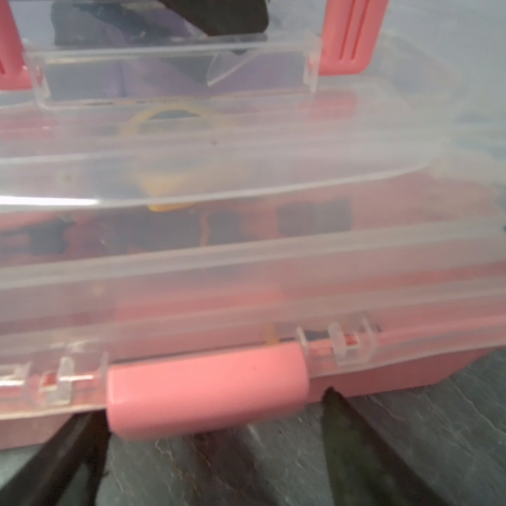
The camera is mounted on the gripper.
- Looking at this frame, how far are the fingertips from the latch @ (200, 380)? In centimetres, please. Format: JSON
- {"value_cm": 3.1}
